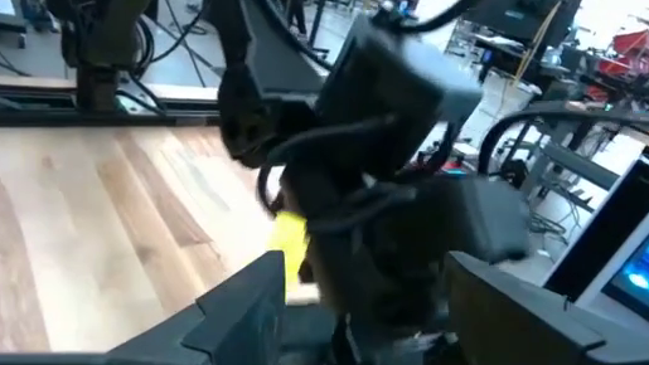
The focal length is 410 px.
**Question:** What's the 3D distance the point at (x=474, y=233) to the point at (x=619, y=152) (m)?
**Answer:** 3.404

**Question:** Going by depth from the camera, is the point at (x=280, y=311) the nearer one relative to the point at (x=642, y=22)? True or false?
**Answer:** True

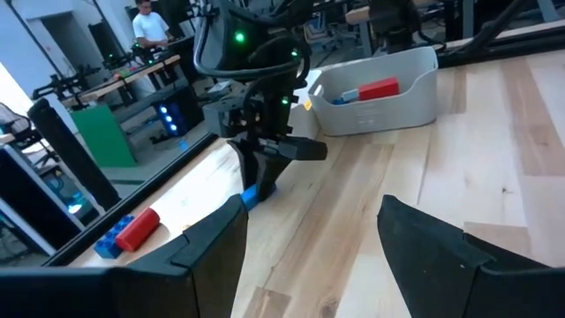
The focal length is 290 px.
**Question:** What's the 3D distance the point at (x=542, y=150) to the point at (x=207, y=94) (m)?
**Answer:** 5.048

**Question:** Going by depth from the camera, is the point at (x=134, y=133) the nearer one relative to the point at (x=216, y=219)? True or false?
**Answer:** False

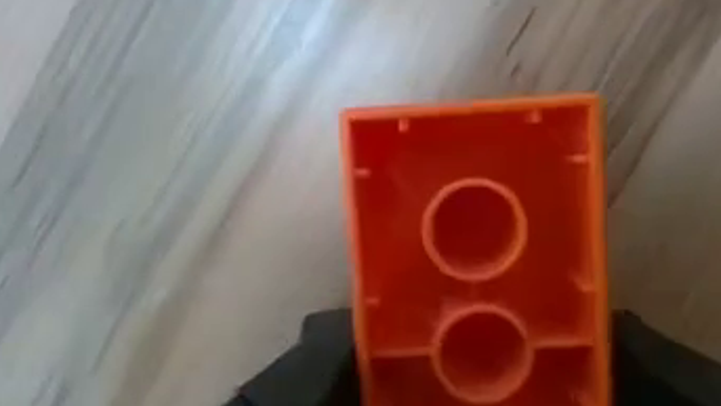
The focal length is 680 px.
**Question:** What's the 3D distance the point at (x=280, y=362) to the point at (x=301, y=383) (m)?
**Answer:** 0.007

**Question:** Going by depth from the camera, is the point at (x=101, y=259) the nearer one relative to the point at (x=301, y=383)? True or false?
**Answer:** False

